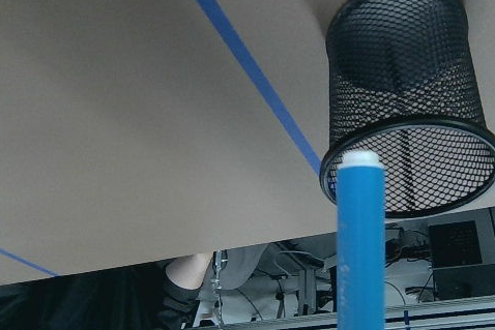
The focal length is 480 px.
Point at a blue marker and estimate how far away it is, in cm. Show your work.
Location: (359, 305)
Opposite edges: (338, 305), (384, 305)
Span in the image = 384 - 338 = 46 px
True span ~ 1.4 cm
Distance from the camera = focal length * true span / span in the image = 480 * 1.4 / 46 = 14.6 cm
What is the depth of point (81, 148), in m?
0.385
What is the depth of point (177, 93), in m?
0.330
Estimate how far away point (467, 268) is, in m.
1.586
